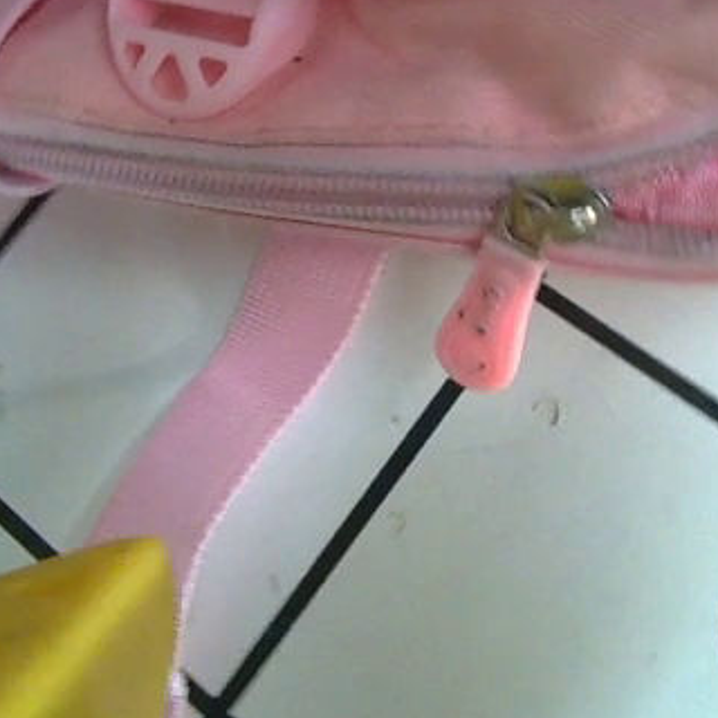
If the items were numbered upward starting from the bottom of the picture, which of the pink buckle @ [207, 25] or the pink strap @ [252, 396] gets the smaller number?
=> the pink strap
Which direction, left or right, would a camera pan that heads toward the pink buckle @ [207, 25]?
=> left
